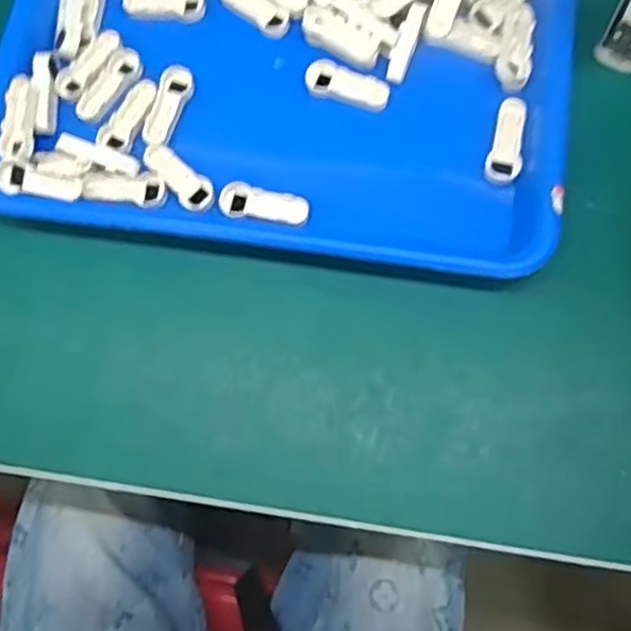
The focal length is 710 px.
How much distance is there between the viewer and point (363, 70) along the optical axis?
0.41 metres

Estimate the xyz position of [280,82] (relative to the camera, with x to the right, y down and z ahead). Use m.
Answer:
(-0.021, -0.143, 0.426)

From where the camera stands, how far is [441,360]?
0.38m

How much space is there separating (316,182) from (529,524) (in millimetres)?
215

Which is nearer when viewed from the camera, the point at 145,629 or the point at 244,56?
the point at 244,56

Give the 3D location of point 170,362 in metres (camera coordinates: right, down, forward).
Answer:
(-0.080, 0.025, 0.402)

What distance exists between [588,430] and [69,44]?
37.5cm

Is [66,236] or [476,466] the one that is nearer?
[476,466]

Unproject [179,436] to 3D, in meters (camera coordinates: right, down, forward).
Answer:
(-0.073, 0.064, 0.392)

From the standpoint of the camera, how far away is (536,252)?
0.37 meters

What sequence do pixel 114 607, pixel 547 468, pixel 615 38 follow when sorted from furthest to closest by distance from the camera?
pixel 114 607 → pixel 615 38 → pixel 547 468

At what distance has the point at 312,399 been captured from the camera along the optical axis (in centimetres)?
38.4

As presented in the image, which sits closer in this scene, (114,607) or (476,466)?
(476,466)

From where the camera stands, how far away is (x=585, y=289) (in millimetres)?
387

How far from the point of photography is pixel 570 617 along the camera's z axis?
0.93 metres

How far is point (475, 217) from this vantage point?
1.280 feet

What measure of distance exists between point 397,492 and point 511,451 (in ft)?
0.20

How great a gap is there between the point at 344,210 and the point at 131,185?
12.5 centimetres

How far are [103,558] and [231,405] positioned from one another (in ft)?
0.71

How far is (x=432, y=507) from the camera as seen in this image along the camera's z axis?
36.2cm

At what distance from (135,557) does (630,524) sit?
0.35 metres

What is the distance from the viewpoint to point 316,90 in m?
0.42

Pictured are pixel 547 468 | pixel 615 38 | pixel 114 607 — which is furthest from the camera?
pixel 114 607
